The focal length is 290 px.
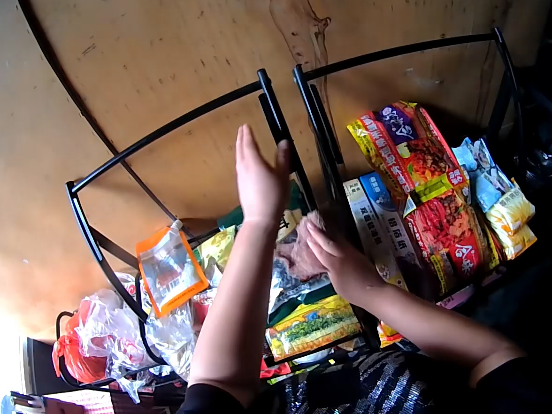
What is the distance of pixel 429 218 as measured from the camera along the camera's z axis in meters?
0.494

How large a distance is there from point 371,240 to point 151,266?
51.3 centimetres

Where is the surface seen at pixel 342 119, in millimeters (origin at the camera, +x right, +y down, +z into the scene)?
(142, -198, 614)

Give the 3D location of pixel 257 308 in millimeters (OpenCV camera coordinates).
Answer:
(-27, 129, 356)

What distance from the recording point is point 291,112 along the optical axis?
1.874 feet

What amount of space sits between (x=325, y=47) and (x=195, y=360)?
1.829ft

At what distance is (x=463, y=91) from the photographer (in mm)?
632

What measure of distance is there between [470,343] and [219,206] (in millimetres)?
607

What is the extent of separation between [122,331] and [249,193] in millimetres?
504

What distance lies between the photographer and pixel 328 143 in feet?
1.498

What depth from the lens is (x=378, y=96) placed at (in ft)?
1.976

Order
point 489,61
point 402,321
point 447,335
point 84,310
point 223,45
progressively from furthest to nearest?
point 84,310
point 489,61
point 223,45
point 402,321
point 447,335

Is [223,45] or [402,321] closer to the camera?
[402,321]

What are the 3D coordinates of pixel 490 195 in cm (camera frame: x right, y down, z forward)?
(46.0, -3.2, 50.2)

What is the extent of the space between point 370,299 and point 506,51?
59.6cm

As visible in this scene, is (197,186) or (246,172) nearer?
(246,172)

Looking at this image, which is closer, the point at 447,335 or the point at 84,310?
the point at 447,335

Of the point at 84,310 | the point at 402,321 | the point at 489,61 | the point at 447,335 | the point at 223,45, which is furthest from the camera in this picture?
the point at 84,310

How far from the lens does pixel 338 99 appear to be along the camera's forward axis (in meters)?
0.583

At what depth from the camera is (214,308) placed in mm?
348

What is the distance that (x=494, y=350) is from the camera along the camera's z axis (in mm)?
278

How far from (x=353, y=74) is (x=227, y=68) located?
265 mm

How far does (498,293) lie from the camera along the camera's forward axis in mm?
1129
